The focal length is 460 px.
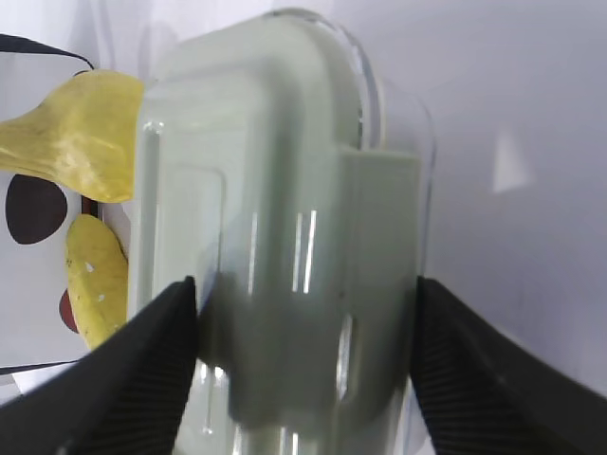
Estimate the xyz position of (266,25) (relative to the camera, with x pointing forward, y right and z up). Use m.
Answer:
(0.108, -0.009, 0.043)

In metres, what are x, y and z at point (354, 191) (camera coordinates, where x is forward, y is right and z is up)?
(0.094, 0.010, 0.004)

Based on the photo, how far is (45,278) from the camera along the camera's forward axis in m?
0.338

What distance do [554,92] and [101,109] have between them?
20.1 centimetres

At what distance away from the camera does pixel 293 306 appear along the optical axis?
0.099 meters

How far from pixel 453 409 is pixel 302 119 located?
65 mm

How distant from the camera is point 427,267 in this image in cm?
14.2

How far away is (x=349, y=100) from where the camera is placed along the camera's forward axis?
95mm

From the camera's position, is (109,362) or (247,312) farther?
(247,312)

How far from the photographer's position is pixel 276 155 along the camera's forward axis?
98mm

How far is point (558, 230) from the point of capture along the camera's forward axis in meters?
0.115

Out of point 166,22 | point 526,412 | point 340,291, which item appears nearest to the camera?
point 526,412

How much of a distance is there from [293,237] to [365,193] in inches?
0.70

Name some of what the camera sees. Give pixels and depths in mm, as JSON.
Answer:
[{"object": "lunch box", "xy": [285, 190], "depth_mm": 99}]

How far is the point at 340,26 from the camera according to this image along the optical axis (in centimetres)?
16.7

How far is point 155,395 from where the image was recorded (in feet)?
0.290

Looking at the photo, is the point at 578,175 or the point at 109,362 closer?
the point at 109,362

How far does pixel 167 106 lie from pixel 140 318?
65 mm
